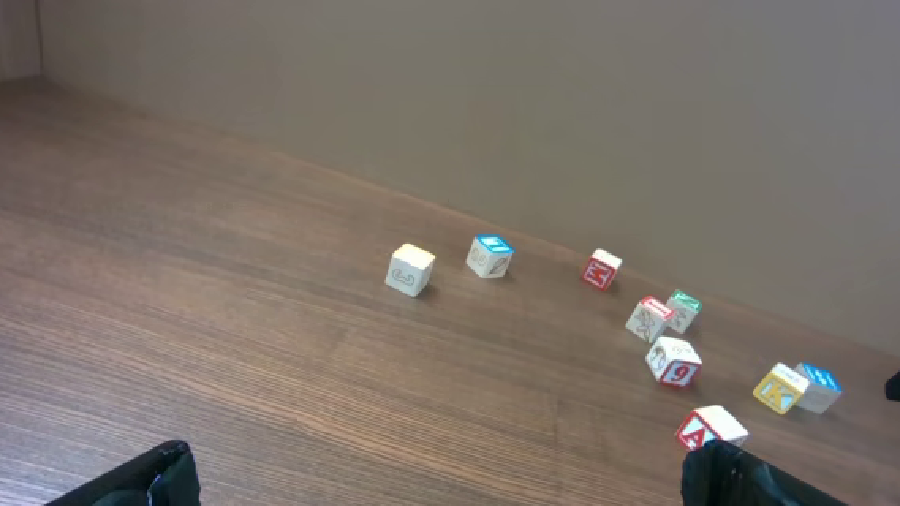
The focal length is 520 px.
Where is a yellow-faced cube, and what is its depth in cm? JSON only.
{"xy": [782, 388], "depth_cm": 45.1}
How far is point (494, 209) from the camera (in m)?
0.62
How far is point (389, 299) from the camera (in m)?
0.42
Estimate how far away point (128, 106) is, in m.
0.60
